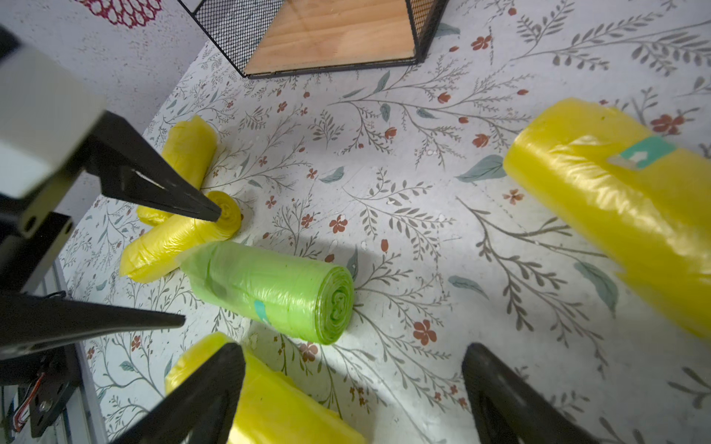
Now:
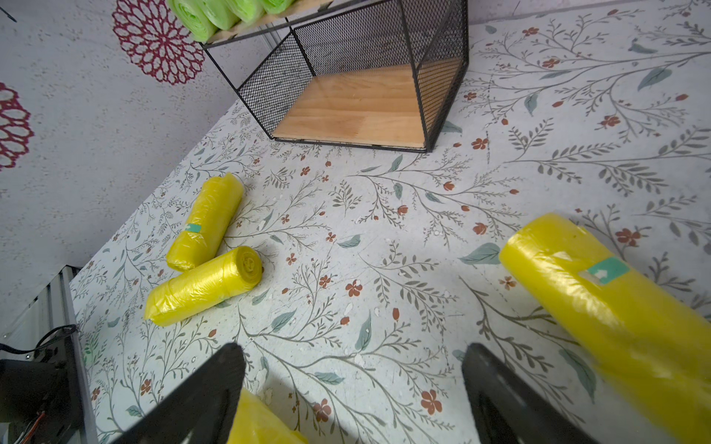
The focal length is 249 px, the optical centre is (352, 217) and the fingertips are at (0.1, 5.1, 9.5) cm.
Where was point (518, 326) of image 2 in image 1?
[525, 242]
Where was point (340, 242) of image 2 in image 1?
[322, 177]
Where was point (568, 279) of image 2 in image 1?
[593, 170]
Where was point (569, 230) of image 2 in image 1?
[596, 111]
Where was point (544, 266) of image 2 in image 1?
[560, 161]
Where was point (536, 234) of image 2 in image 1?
[551, 123]
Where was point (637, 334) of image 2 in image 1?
[685, 223]
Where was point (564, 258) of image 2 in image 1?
[589, 144]
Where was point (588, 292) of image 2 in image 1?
[619, 182]
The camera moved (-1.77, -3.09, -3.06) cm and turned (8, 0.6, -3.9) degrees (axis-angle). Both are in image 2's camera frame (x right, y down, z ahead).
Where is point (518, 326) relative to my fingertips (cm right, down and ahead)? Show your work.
Match in image 1: (525, 242)
Lens distortion: small, but non-square pixels can throw off triangulation
Depth by eye ~ 18.2 cm
Right of the camera ~ 12.2 cm
Down from the camera ~ 7.4 cm
From the fingertips = (right, down, depth) - fingertips = (12.2, 7.4, 18.2) - (0.1, 5.1, 9.5) = (12.1, 2.3, 8.7) cm
Would the fingertips close on that exact spot? no
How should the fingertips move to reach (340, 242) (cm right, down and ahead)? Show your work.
Match in image 1: (322, 177)
Lens distortion: small, but non-square pixels can throw off triangulation
Depth by eye ~ 28.4 cm
Right of the camera ~ -1.4 cm
Down from the camera ~ 2.7 cm
From the fingertips = (right, down, depth) - fingertips = (-1.4, 2.7, 28.4) - (0.1, 5.1, 9.5) = (-1.5, -2.4, 18.9) cm
Would the fingertips close on that exact spot? no
